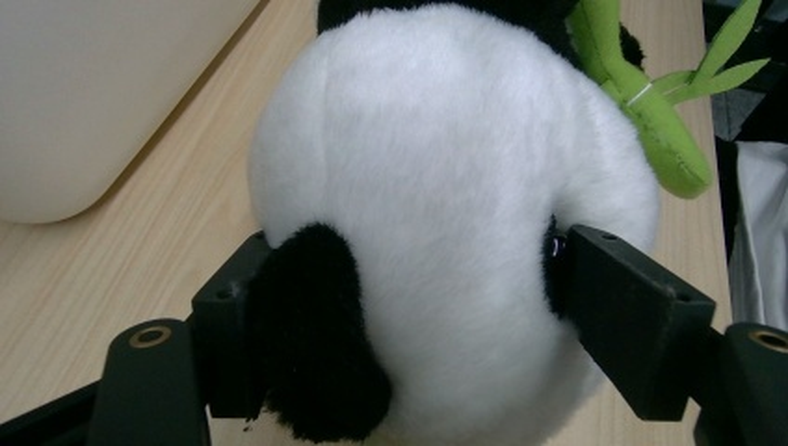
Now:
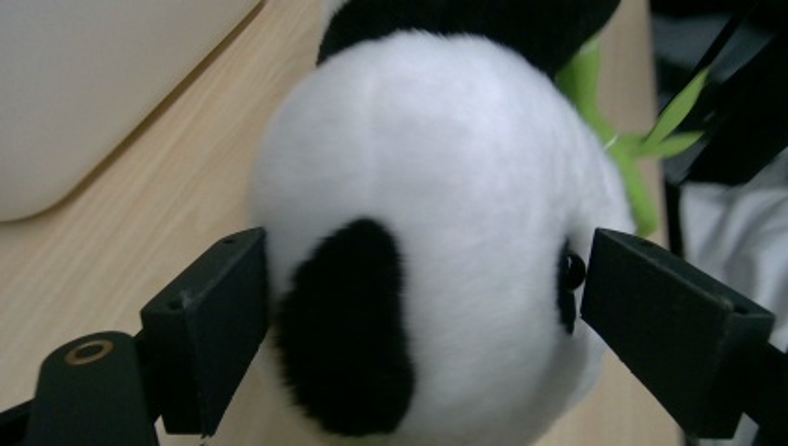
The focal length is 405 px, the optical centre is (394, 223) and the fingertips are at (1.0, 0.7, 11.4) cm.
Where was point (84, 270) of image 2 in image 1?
[127, 265]
